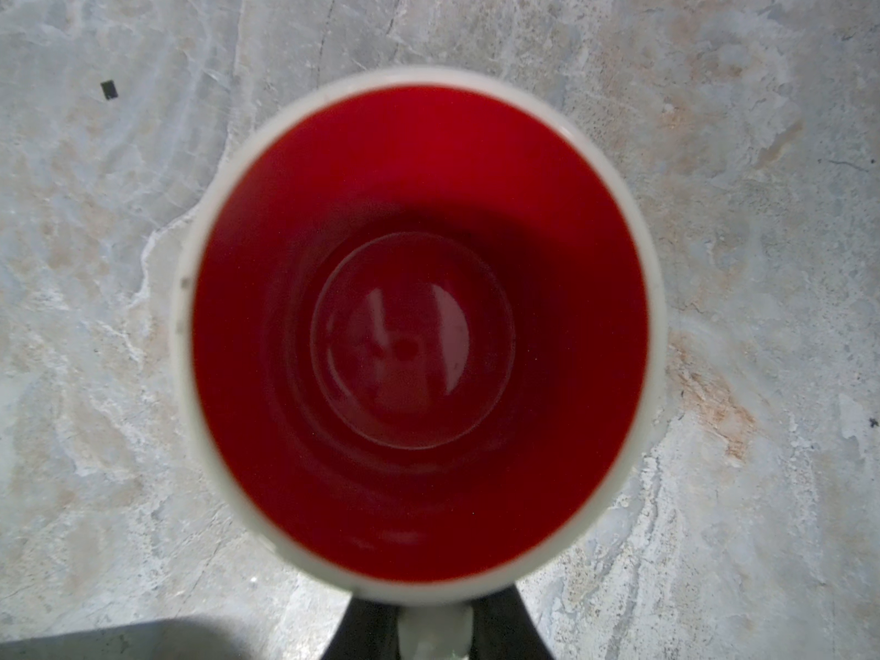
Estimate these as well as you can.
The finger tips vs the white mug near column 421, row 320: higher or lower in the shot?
lower

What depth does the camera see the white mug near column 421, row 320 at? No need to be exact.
0.13 meters

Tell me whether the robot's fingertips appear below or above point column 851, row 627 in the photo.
above

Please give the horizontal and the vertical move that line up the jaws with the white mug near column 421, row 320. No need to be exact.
left: 0.00 meters, then up: 0.03 meters

